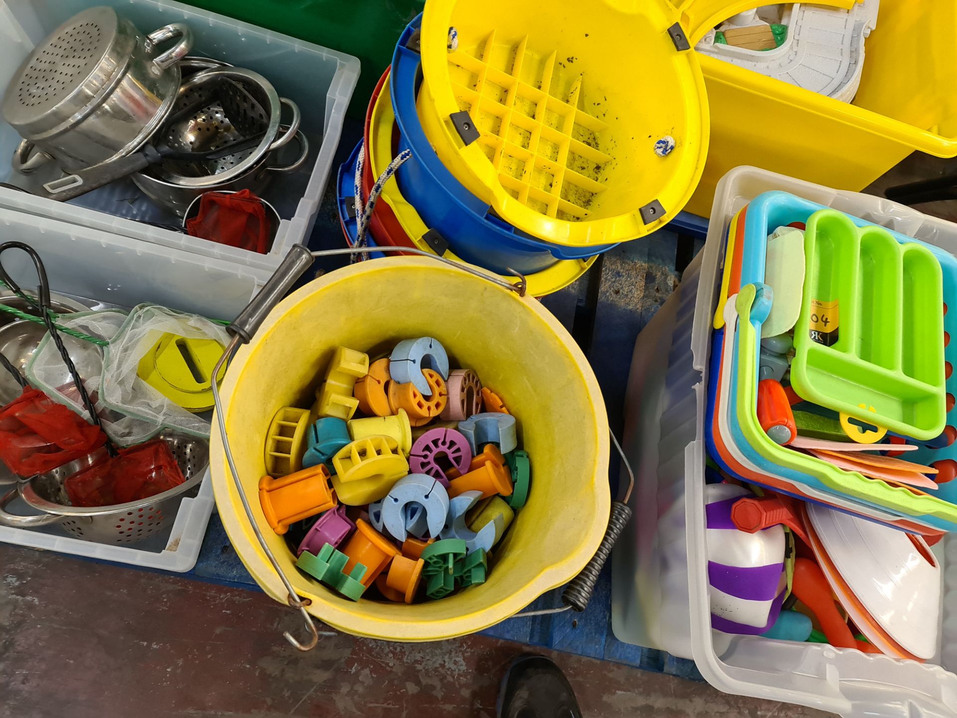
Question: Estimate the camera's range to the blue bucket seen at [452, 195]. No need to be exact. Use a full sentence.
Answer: In camera coordinates, the blue bucket seen at [452, 195] has a depth of 58 centimeters.

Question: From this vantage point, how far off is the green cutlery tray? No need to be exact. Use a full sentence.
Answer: The green cutlery tray is at a depth of 64 centimeters.

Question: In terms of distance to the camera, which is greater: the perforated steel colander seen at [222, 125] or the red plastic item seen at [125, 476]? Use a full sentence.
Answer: Of the pair the perforated steel colander seen at [222, 125] and the red plastic item seen at [125, 476], the one farther out is the perforated steel colander.

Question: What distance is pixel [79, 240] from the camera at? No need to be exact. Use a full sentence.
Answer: From the viewpoint of this photo, pixel [79, 240] is 67 centimeters away.

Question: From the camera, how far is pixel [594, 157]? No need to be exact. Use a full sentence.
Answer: The depth of pixel [594, 157] is 70 centimeters.

